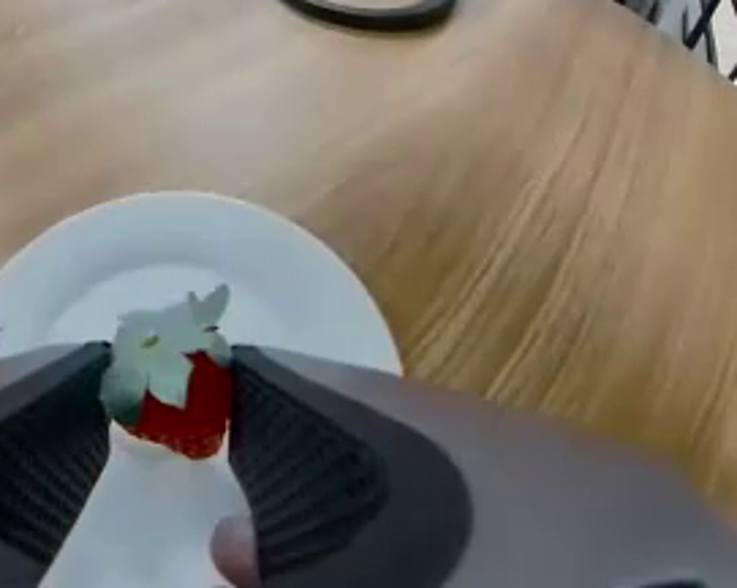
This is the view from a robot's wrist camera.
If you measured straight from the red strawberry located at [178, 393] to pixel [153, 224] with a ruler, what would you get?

2.8 in

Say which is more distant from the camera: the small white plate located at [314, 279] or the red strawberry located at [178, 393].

The small white plate

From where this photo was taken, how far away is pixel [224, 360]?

4.3 in

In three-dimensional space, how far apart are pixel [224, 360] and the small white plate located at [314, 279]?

2.1 in

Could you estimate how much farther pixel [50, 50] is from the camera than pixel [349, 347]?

1.0 in

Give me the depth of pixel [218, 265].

5.7 in

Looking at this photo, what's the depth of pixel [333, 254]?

6.2 in

